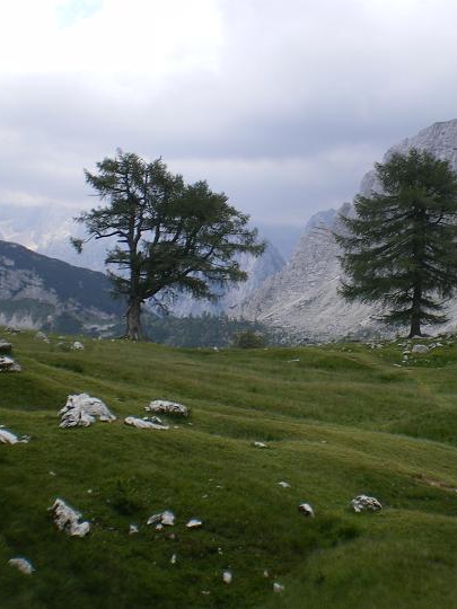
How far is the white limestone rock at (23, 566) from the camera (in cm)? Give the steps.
Edges: (11, 558), (33, 572)
True size: about 27.4 cm
Size in the image = sqrt((33 - 11)^2 + (572 - 558)^2) = 26 px
Focal length: about 890 px
Depth = focal length * true size / size in the image = 890 * 27.4 / 26 = 937.9 cm
